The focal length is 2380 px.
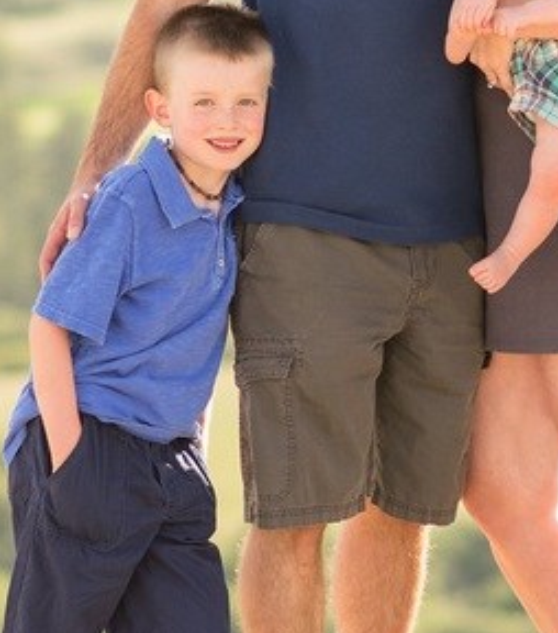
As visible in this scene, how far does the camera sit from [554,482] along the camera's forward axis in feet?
17.3

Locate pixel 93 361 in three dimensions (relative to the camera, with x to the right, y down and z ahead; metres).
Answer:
(-0.37, 0.09, 4.85)

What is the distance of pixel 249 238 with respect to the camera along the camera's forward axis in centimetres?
494

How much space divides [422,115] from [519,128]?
206mm

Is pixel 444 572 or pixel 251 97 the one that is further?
pixel 444 572

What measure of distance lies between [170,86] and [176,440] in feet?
2.40

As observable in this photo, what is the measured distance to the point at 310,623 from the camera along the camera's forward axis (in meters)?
5.15

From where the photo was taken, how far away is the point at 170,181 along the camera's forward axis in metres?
4.80

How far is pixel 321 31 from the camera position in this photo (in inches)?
192

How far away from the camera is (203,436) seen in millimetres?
5046

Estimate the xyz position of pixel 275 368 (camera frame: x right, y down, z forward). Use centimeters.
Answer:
(-1, 11, 492)

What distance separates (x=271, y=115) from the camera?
194 inches

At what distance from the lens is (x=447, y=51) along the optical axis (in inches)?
191

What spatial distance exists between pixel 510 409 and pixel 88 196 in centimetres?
105

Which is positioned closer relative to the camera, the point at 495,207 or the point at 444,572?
the point at 495,207

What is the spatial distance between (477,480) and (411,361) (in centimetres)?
36

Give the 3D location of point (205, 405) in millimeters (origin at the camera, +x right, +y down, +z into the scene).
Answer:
(-154, 186, 5026)

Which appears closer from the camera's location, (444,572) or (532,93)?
(532,93)

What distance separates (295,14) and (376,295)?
23.9 inches

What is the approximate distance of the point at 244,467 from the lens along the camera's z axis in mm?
5042

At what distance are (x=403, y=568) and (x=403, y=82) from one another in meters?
1.14
